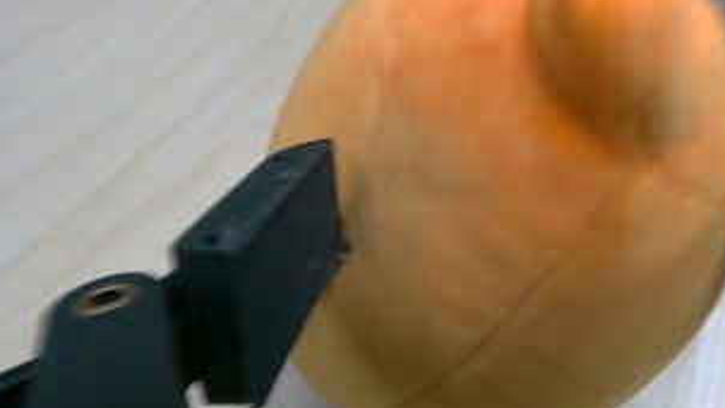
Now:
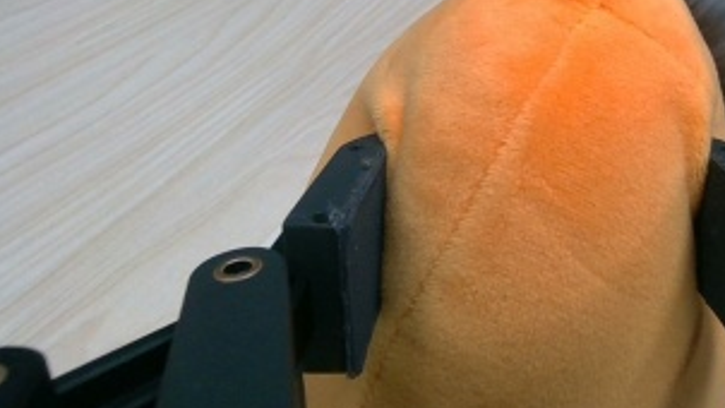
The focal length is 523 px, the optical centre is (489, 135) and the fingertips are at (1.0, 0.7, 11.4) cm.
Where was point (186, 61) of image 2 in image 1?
[153, 27]
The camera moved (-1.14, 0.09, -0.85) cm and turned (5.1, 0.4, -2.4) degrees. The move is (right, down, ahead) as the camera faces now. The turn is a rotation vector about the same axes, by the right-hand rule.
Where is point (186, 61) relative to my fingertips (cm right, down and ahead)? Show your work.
Same point in image 1: (153, 27)
Lens distortion: small
With the camera's turn undone = (153, 27) rotated by (-5.1, -0.4, 2.4) degrees = (157, 61)
Disparity in x = 157 - 186 = -29 px
Pixels from centre = 157 - 489 = -332 px
Depth = (focal length × move right - pixels from centre × move ahead) / disparity = (523 × (-1.14) - (-332) × (-0.85)) / (-29) = (-596.22 - 282.2) / (-29) = -878.42 / (-29) = 30.3 cm
Right of the camera ≈ -17.8 cm
Down from the camera ≈ -4.3 cm
Offset = (right, down, depth) - fingertips = (-17.8, -4.3, 30.3) - (1.0, 0.7, 11.4) = (-18.8, -5.0, 18.9) cm
Between the fingers? no
